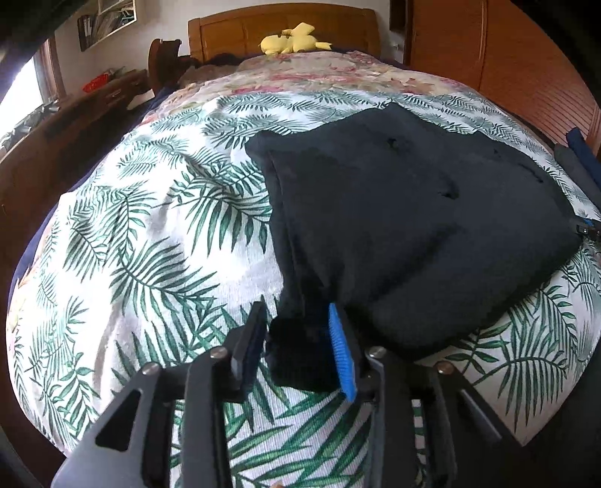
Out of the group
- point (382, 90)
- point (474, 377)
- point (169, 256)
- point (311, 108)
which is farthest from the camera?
point (382, 90)

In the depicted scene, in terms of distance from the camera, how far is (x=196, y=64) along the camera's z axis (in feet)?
3.432

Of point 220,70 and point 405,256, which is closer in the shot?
point 405,256

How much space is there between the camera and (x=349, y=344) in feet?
0.261

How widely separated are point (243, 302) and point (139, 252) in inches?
4.43

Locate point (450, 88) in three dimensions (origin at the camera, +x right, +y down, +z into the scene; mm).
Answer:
(582, -613, 565)

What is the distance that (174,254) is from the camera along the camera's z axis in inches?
6.56

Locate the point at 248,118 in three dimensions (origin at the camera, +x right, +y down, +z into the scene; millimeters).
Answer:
(-94, -253, 387)

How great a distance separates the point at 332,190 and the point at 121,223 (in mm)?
215

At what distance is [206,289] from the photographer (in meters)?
0.146

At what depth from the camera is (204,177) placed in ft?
0.755

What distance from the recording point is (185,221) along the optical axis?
0.189 m

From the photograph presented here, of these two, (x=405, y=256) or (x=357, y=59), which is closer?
(x=405, y=256)

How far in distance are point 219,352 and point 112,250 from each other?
18.3 centimetres

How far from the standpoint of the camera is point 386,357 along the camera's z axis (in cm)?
7.0

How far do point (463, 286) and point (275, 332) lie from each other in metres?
0.111

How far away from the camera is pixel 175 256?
0.165 metres

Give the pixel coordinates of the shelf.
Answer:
(109, 14)
